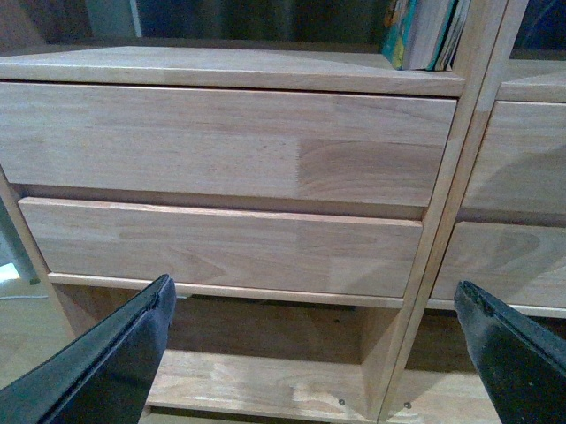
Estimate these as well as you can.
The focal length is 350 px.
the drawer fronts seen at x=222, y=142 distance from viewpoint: 15.9 inches
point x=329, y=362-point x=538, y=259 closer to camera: point x=538, y=259
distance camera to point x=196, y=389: 29.6 inches
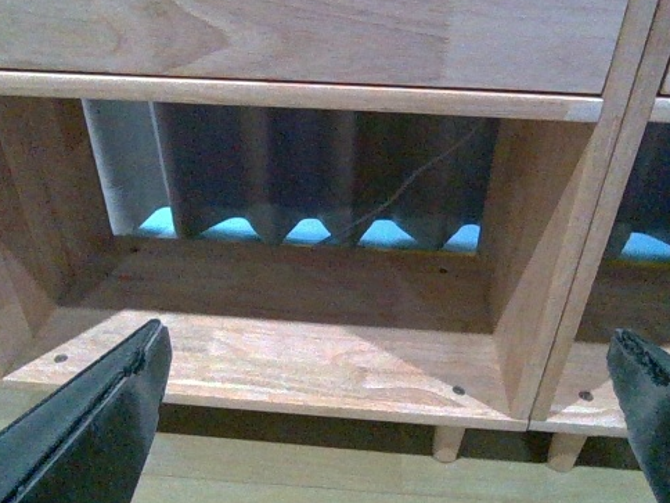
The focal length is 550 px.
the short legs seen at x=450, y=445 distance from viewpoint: 26.4 inches
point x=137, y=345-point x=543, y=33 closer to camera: point x=137, y=345
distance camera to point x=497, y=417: 23.2 inches
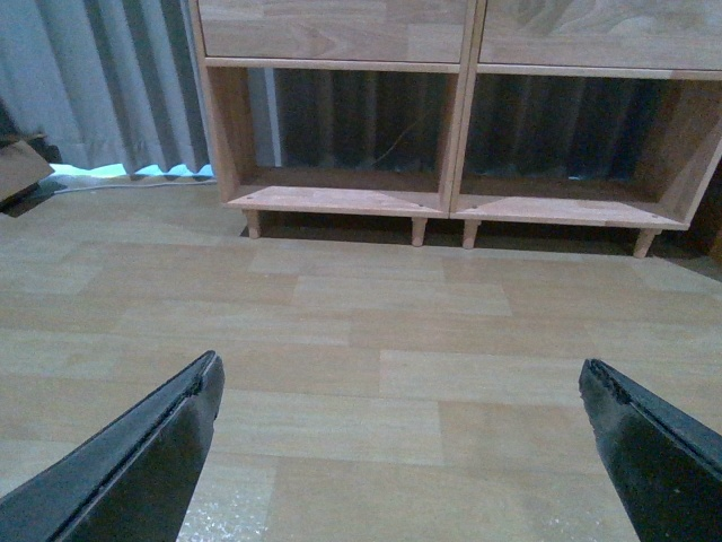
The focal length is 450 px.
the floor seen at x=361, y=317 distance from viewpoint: 37.8 inches
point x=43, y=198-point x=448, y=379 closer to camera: point x=448, y=379
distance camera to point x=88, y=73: 55.9 inches
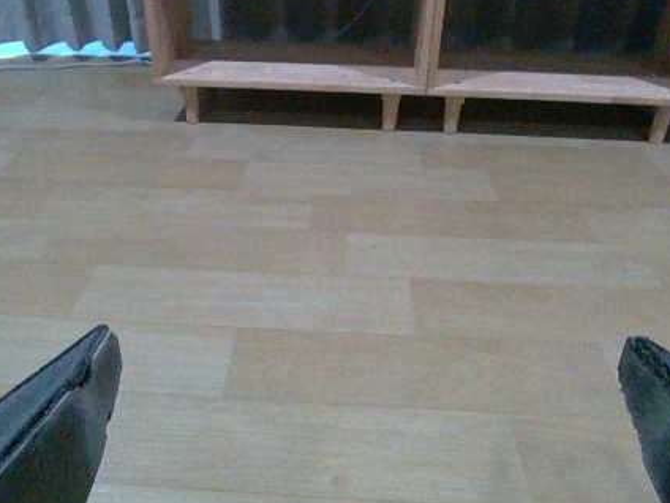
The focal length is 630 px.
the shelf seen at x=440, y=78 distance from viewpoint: 56.7 inches
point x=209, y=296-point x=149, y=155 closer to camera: point x=209, y=296
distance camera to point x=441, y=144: 53.9 inches
